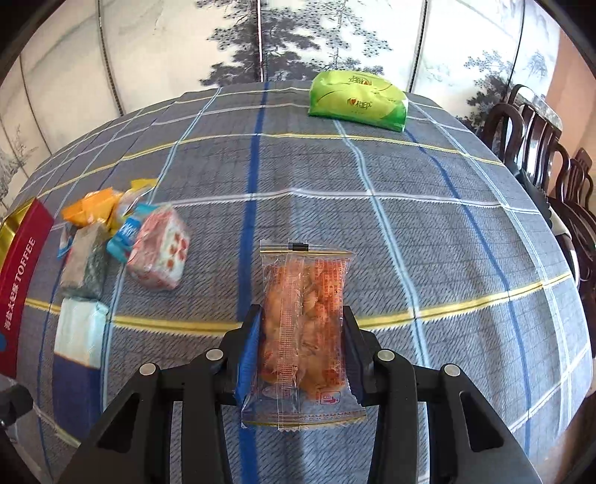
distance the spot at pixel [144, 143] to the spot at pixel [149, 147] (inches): 1.1
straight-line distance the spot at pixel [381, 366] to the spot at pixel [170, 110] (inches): 19.5
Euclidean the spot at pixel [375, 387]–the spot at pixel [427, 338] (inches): 3.0
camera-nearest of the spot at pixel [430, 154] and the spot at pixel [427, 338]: spot at pixel [427, 338]
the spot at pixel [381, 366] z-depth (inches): 2.8
